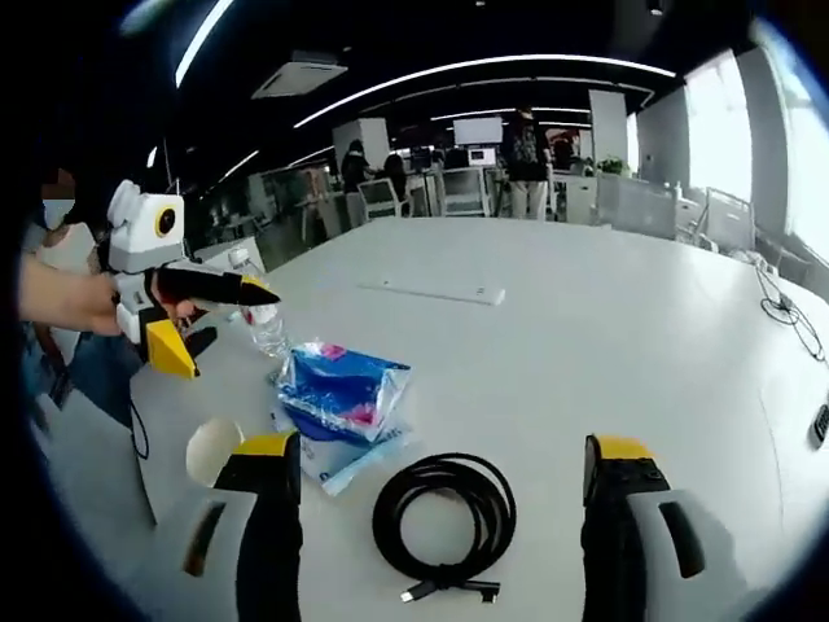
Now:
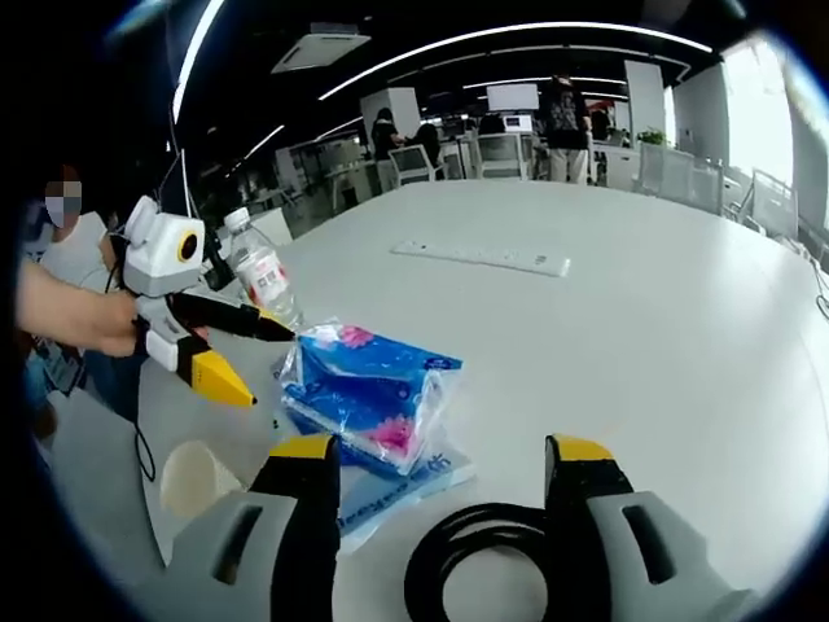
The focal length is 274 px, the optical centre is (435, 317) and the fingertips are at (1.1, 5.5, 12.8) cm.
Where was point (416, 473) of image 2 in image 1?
[379, 440]
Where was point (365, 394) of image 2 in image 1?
[342, 389]
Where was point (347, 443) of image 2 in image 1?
[329, 423]
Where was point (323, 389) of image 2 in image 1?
[310, 388]
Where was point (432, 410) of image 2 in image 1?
[389, 397]
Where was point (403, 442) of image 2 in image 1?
[370, 419]
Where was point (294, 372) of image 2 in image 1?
[289, 376]
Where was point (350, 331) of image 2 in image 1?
[329, 347]
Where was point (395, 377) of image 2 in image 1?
[364, 374]
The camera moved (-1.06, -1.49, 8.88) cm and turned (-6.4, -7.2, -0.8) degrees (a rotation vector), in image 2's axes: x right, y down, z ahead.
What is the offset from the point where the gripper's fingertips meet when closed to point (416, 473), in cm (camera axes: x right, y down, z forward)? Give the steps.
Match in image 1: (379, 440)
Lens distortion: too large to triangulate
Depth by eye ≈ 15.4 cm
Right of the camera ≈ -1.2 cm
Down from the camera ≈ 9.9 cm
From the fingertips = (right, down, depth) - fingertips = (-1.2, 9.9, 15.4) - (1.1, 5.5, 12.8) = (-2.3, 4.4, 2.6) cm
Is that point where the fingertips would close? no
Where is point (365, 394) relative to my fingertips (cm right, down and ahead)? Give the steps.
Match in image 1: (342, 389)
Lens distortion: small
With the camera's turn undone = (342, 389) rotated by (6.4, 7.2, 0.8) degrees = (380, 354)
Parallax in y = 354 - 394 = -40 px
Pixels from centre = 354 - 317 = 37 px
Depth = (focal length · move down - pixels from centre · move ahead) / parallax = (274 · (-1.49) - 37 · 8.88) / (-40) = (-408.26 - 328.56) / (-40) = -736.82 / (-40) = 18.4 cm
Right of the camera ≈ -4.9 cm
Down from the camera ≈ 5.4 cm
From the fingertips = (right, down, depth) - fingertips = (-4.9, 5.4, 18.4) - (1.1, 5.5, 12.8) = (-6.0, -0.1, 5.6) cm
Is that point where the fingertips would close? no
